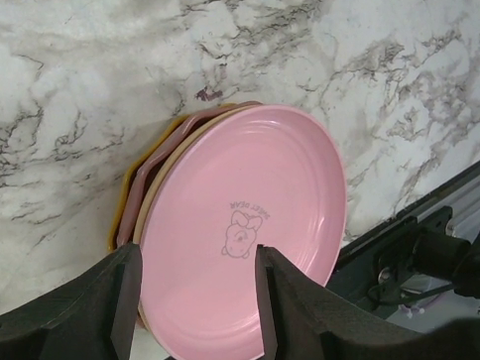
Ignoring sideways offset, the pink plate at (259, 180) is ahead of the fingertips along the tool axis by 12 centimeters.
Compared with the jaws, the pink plate is off to the right.
